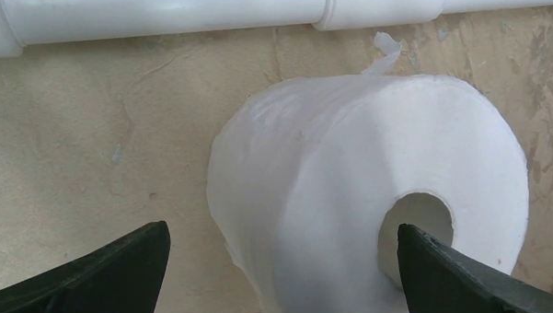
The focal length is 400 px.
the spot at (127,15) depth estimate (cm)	15.9
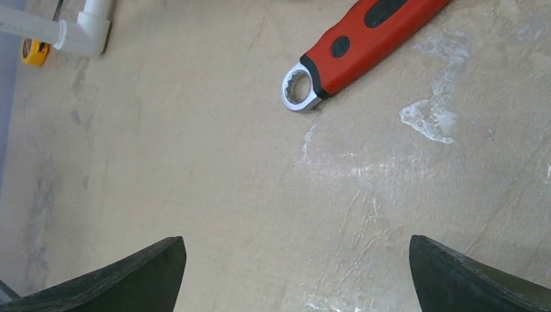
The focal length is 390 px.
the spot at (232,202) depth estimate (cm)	30.3
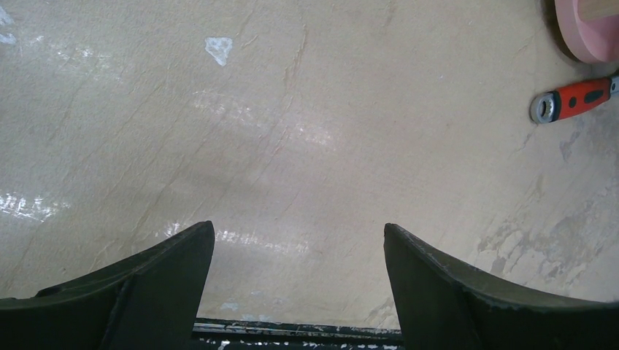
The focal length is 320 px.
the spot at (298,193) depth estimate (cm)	23.9
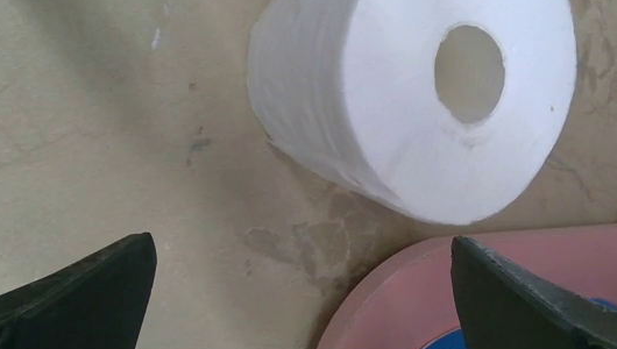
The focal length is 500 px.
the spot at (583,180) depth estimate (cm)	37.0
